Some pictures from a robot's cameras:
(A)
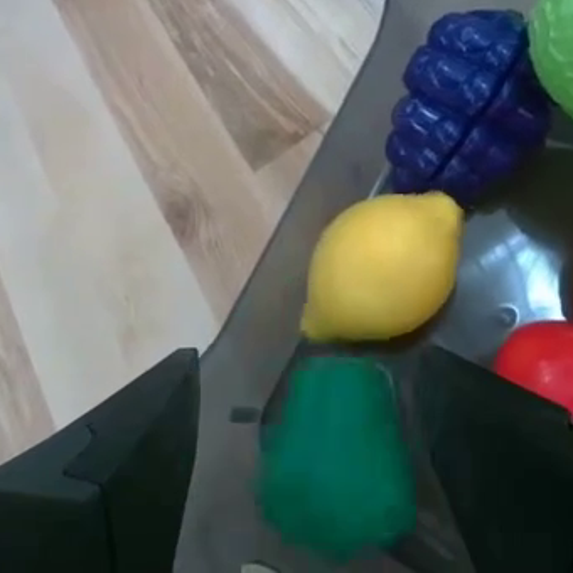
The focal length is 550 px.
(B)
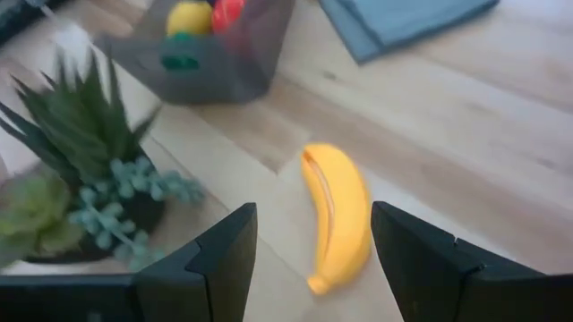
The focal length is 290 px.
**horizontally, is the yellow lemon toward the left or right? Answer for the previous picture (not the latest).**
right

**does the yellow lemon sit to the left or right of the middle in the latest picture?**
left

